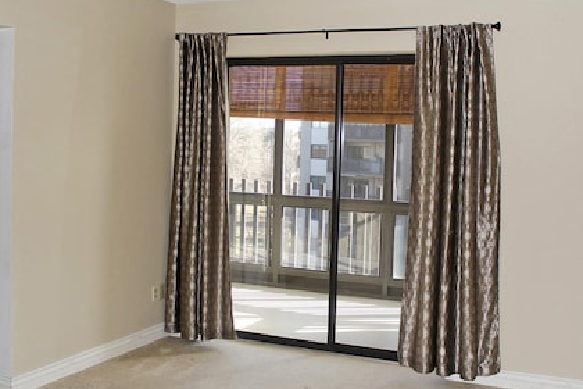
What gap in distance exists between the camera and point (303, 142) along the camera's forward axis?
16.5 ft

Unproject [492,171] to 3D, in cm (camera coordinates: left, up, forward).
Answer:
(-117, 13, 423)

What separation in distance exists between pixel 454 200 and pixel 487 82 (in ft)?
2.36

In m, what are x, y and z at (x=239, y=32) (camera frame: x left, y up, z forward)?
(0.36, 1.13, 5.06)

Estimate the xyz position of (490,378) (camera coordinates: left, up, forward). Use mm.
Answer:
(-1212, -1118, 4442)

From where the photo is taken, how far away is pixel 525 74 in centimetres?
425

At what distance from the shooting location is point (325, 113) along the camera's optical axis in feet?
16.2

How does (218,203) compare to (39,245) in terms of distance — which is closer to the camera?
(39,245)

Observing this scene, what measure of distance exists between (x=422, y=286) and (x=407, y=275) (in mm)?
130

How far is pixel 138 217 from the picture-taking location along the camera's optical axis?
197 inches

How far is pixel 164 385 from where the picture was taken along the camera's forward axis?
14.1 ft

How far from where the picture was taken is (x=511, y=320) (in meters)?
4.36

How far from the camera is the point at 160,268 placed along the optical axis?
525 cm

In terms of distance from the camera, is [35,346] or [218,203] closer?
[35,346]

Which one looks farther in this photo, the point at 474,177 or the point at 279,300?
the point at 279,300

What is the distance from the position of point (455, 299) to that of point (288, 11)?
2182mm

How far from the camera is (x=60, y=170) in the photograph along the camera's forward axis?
4315 mm

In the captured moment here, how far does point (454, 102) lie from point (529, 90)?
44 centimetres

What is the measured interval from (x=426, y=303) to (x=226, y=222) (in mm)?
1483

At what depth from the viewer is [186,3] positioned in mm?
5171

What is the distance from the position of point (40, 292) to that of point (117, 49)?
159cm
